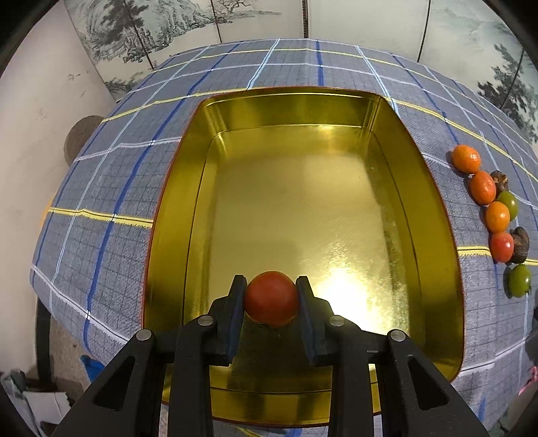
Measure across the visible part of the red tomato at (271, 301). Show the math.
Real span ~ 3.0 cm
Edges: (266, 325), (278, 271)
Span in the image = sqrt((278 - 266)**2 + (325 - 271)**2) = 55 px
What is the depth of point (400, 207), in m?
0.149
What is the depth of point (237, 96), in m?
0.161
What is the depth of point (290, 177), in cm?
17.1
